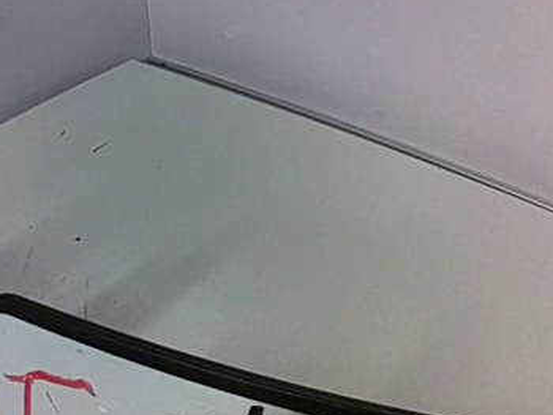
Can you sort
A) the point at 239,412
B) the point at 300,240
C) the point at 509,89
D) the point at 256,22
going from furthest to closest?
the point at 256,22 > the point at 509,89 > the point at 300,240 > the point at 239,412

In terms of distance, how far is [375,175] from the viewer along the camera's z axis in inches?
21.67

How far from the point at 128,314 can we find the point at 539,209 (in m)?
0.402

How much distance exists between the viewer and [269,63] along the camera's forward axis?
0.672 m

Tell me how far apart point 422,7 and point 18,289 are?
1.534 feet

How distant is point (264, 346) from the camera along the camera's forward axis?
386 mm

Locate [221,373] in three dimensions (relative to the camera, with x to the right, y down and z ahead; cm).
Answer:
(-1.3, 4.2, 13.4)

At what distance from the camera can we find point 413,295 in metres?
0.427

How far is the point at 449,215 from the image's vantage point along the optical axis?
0.505 metres

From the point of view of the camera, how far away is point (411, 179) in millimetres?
549

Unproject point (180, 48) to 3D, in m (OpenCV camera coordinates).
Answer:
(-0.134, -0.227, 0.743)

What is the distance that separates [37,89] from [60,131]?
88mm

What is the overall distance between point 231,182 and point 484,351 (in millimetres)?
286

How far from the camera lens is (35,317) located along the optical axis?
0.474 feet

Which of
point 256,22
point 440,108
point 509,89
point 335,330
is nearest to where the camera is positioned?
point 335,330

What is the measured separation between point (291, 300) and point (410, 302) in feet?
0.310

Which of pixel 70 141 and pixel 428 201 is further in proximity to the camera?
pixel 70 141

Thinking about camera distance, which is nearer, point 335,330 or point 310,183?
point 335,330

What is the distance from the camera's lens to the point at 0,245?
45.1 cm

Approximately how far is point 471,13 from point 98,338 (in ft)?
1.588

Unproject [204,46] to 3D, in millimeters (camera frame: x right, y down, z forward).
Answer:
(-96, -220, 716)

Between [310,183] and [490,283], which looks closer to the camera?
[490,283]

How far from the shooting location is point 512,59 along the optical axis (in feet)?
1.614
